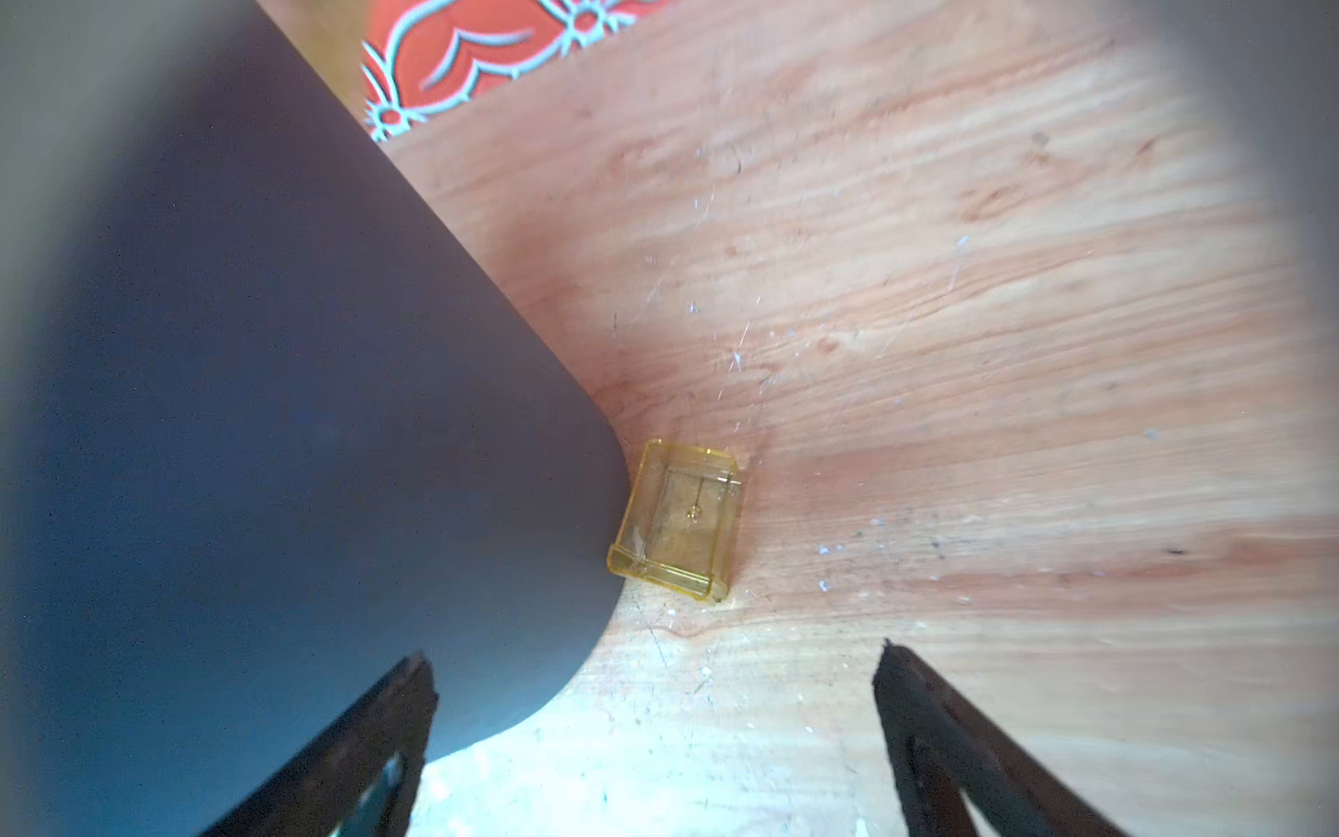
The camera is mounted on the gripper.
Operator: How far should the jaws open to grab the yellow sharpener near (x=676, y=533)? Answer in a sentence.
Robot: It measures about 5.4 cm.
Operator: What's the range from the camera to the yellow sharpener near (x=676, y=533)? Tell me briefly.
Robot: 23.3 cm from the camera.
